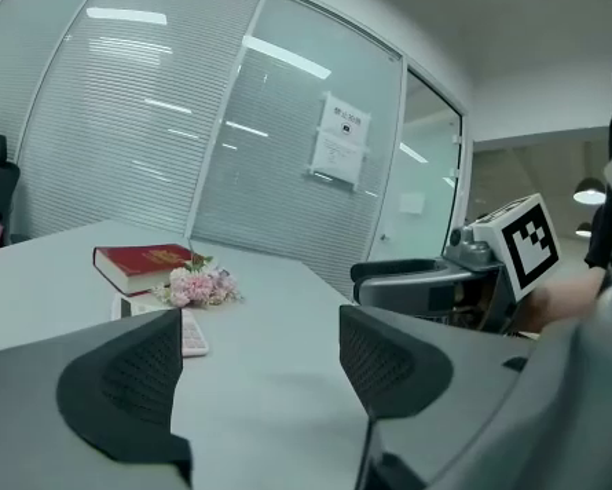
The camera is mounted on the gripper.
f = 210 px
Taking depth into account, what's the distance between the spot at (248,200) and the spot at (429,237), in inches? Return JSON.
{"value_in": 63.7}

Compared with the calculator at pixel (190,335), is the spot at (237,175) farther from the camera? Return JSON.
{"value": true}

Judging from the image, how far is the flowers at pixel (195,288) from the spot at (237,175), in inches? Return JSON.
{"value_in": 28.5}

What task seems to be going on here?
Handling items on a table with grippers

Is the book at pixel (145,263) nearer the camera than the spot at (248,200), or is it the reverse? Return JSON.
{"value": "book at pixel (145,263)"}

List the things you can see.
Red book, pink flowers, calculator, white table, grippers, black-and-white marker, glass partition with blinds, paper sign, lamps, part of a person

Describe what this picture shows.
A gripper's two dark jaws reach over a white table holding a red book, pink flowers and a calculator, with another gripper bearing a black-and-white marker on the right and a glass office wall behind.

